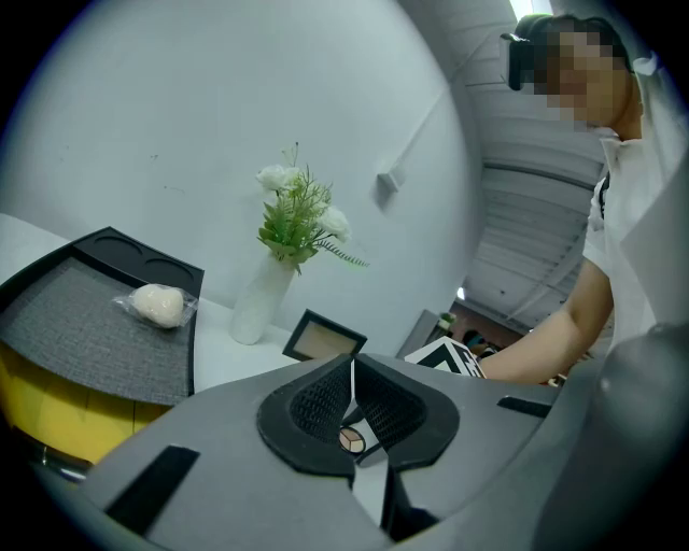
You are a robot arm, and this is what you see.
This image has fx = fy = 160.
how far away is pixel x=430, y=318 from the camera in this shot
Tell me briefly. The camera is 1.232 m from pixel x=430, y=318.
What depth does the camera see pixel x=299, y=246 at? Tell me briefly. Close to 0.243 m.
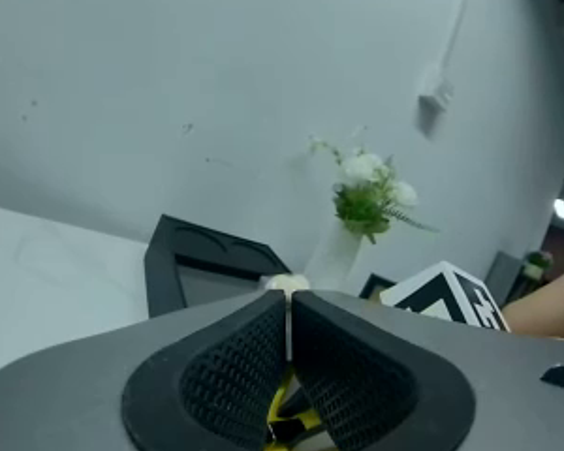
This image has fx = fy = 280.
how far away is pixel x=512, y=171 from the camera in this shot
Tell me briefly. The camera is 1.084 m from pixel x=512, y=171.
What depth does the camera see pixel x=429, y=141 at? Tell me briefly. Close to 0.727 m.
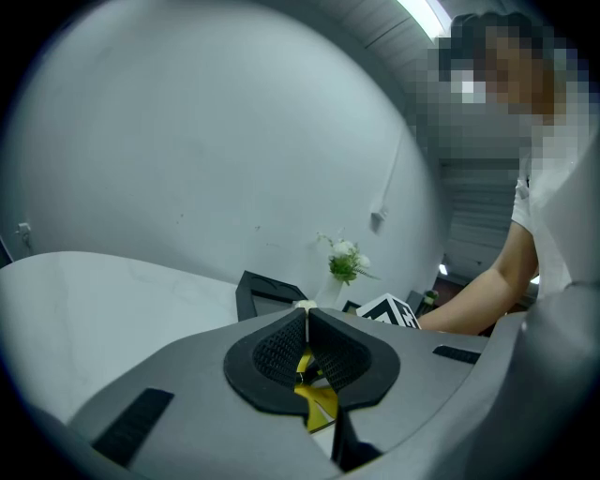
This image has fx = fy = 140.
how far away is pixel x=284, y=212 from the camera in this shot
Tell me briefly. The camera is 0.512 m from pixel x=284, y=212.
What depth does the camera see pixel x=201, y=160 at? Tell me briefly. Close to 0.361 m.
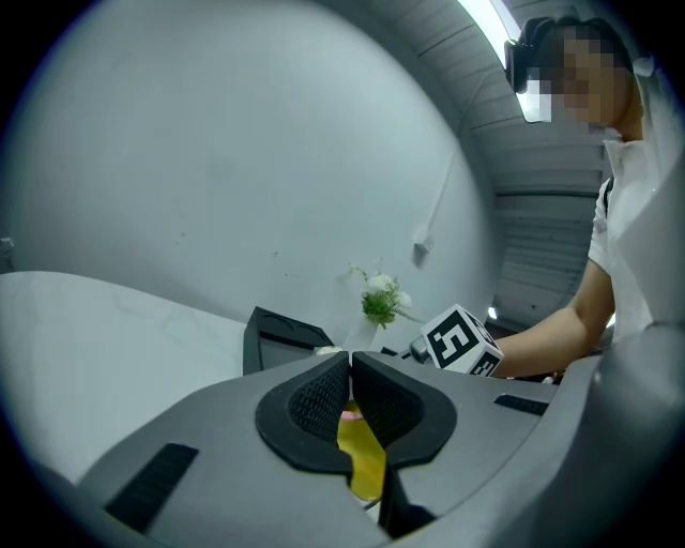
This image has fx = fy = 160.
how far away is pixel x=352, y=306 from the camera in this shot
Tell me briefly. The camera is 0.591 m from pixel x=352, y=306.
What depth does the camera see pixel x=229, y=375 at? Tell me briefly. Close to 0.220 m.
